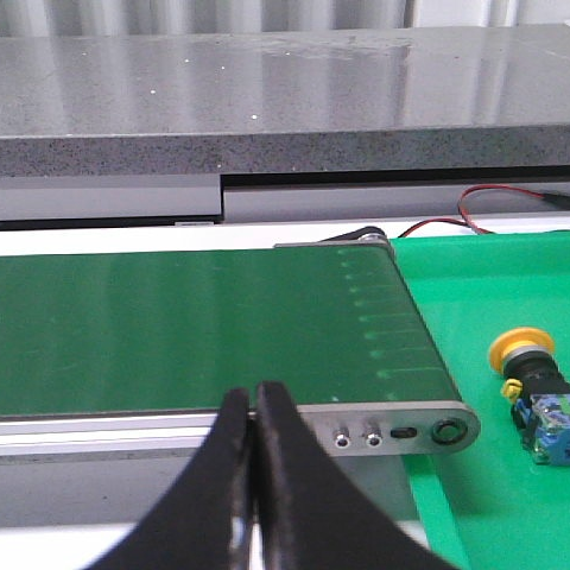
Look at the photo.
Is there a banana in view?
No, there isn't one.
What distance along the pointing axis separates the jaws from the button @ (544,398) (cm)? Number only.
16.6
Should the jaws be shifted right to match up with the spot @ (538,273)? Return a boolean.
true
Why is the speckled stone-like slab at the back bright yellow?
It isn't yellow; the speckled slab is grey.
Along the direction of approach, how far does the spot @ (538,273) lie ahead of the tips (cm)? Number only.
33.8
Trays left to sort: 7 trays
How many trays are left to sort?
There are 7 trays left to sort.
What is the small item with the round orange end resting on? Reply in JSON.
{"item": "small item with round orange end", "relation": "on", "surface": "bright green surface"}
